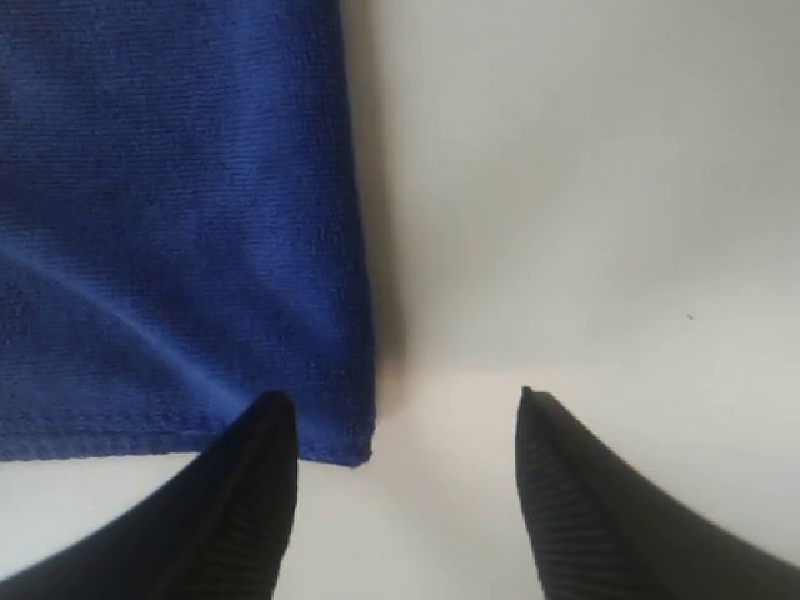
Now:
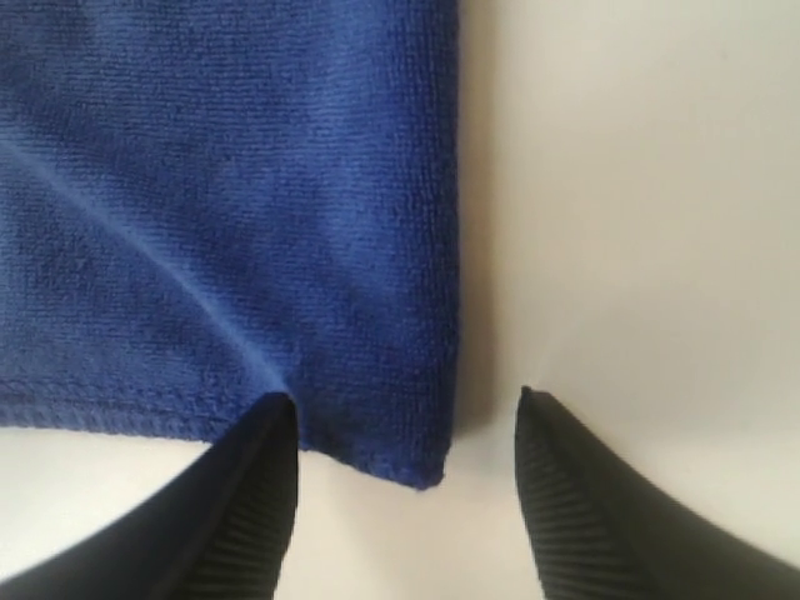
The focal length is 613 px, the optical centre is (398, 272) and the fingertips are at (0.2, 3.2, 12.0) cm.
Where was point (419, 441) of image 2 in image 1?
[350, 428]
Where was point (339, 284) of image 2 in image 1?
[268, 306]
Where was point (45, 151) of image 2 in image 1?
out of view
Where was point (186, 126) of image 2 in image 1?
[109, 178]
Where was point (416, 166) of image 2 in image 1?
[325, 204]
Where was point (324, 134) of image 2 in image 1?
[240, 179]
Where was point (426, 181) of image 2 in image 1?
[335, 216]
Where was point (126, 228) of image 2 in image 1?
[65, 275]
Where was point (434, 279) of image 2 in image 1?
[349, 295]
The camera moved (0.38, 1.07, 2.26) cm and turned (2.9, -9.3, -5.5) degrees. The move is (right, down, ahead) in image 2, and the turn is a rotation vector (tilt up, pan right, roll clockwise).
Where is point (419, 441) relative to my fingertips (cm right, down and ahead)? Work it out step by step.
In image 1: (350, 428)
Lens distortion: small
Without the rotation = (350, 428) rotated by (-2.9, 9.3, 5.5) degrees = (433, 461)
Disparity in y = 461 - 441 = 20 px
Pixels from centre = 461 - 272 = 189 px
Depth = (focal length * move down - pixels from centre * move ahead) / disparity = (613 * 1.07 - 189 * 2.26) / 20 = (655.91 - 427.14) / 20 = 228.77 / 20 = 11.4 cm
Right of the camera = (x - centre x) * depth / focal length = (419 - 398) * 11.4 / 613 = 0.4 cm
Down from the camera = (y - centre y) * depth / focal length = (441 - 272) * 11.4 / 613 = 3.1 cm
From the fingertips = (right, down, depth) - fingertips = (0.4, 3.1, 11.4) - (0.2, 3.2, 12.0) = (0.2, -0.1, -0.6) cm
If I closed now, would that point be between the fingertips? yes
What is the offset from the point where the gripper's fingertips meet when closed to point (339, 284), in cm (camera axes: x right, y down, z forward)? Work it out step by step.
In image 1: (268, 306)
Lens distortion: small
Without the rotation = (268, 306) rotated by (-2.9, 9.3, 5.5) degrees = (365, 329)
Disparity in y = 329 - 284 = 45 px
Pixels from centre = 329 - 272 = 57 px
Depth = (focal length * move down - pixels from centre * move ahead) / disparity = (613 * 1.07 - 57 * 2.26) / 45 = (655.91 - 128.82) / 45 = 527.09 / 45 = 11.7 cm
Right of the camera = (x - centre x) * depth / focal length = (339 - 398) * 11.7 / 613 = -1.1 cm
Down from the camera = (y - centre y) * depth / focal length = (284 - 272) * 11.7 / 613 = 0.2 cm
From the fingertips = (right, down, depth) - fingertips = (-1.1, 0.2, 11.7) - (0.2, 3.2, 12.0) = (-1.3, -3.0, -0.3) cm
If I closed now, would that point be between the fingertips? no
